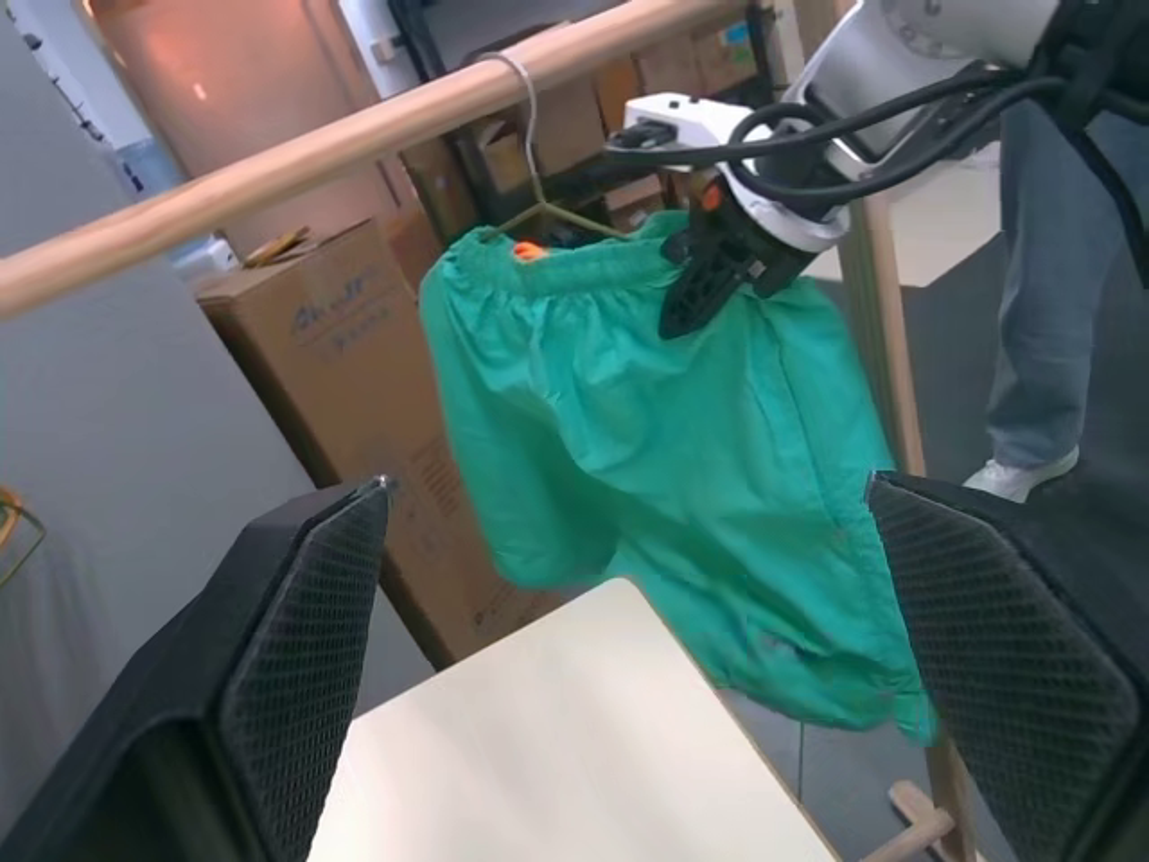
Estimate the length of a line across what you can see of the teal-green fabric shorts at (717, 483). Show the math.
True span ≈ 30.2 cm
Endpoints: (482, 525), (887, 453)
Span in pixels = √((887 − 482)² + (525 − 453)²) = 411 px
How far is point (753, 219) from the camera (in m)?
0.330
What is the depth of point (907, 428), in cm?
51.1
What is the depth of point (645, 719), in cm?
39.5
